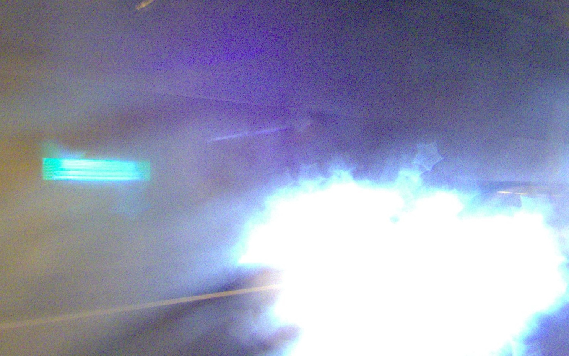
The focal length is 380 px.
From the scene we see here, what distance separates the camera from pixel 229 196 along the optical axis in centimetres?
659

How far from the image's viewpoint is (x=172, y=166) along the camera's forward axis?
243 inches

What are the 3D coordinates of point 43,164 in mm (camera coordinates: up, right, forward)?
(175, -3317, 5377)

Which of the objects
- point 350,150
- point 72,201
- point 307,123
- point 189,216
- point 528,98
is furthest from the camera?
point 528,98

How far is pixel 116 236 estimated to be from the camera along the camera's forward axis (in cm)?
570

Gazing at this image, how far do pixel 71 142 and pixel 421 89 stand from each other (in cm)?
703

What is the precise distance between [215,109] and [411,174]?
4.83 m

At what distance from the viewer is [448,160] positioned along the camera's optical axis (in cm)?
924

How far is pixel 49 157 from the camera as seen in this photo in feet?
17.8

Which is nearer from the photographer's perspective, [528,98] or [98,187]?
[98,187]

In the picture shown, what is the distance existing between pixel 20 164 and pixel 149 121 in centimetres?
175

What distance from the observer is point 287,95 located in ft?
23.1

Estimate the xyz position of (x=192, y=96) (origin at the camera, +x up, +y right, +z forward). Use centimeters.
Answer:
(129, -149, 626)

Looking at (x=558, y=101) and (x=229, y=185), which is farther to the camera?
(x=558, y=101)

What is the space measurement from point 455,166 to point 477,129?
130 centimetres

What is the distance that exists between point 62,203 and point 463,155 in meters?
8.79

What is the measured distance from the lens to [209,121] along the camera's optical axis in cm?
642

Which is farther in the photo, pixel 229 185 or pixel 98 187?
pixel 229 185

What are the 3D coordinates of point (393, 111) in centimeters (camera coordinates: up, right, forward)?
(143, 243, 826)

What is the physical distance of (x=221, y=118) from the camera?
21.4ft

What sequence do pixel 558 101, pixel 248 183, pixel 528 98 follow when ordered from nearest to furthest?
pixel 248 183 → pixel 528 98 → pixel 558 101

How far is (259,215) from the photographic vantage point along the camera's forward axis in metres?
6.83

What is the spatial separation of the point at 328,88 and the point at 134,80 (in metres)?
3.55
